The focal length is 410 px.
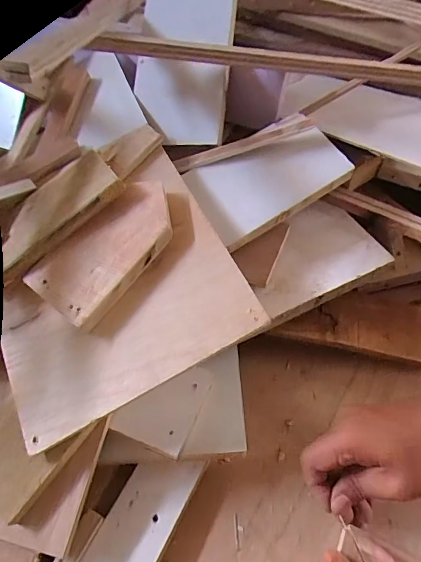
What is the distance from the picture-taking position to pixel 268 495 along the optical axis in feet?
1.230

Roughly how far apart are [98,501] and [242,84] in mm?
434

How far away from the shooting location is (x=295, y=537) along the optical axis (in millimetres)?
355

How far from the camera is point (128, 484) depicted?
0.367m

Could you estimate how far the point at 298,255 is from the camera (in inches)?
16.94

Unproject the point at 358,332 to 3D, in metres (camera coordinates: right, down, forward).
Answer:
(0.158, 0.055, 0.443)

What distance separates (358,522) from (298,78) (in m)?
0.438

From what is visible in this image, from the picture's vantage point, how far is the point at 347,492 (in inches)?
13.10

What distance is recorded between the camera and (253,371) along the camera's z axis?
0.433m

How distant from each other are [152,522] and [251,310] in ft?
0.650

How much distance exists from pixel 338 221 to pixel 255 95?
17.1 centimetres

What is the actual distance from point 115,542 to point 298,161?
1.285 ft

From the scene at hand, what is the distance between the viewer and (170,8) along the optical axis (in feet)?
2.010

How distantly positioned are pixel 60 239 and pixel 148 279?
0.292 ft

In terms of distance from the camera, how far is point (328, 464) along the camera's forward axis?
0.326 m

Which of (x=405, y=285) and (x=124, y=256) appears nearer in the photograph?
(x=124, y=256)

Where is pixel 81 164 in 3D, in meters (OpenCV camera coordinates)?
(-0.125, -0.112, 0.402)

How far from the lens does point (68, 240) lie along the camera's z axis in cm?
37.2

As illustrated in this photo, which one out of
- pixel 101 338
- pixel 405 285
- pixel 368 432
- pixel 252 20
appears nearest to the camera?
pixel 368 432

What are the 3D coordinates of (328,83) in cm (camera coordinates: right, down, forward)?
(13.2, -22.0, 46.4)

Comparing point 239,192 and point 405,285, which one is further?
point 405,285

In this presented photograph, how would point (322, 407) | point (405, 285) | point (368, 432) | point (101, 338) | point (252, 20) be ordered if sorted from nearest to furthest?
point (368, 432) < point (101, 338) < point (322, 407) < point (405, 285) < point (252, 20)

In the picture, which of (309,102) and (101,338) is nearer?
(101,338)
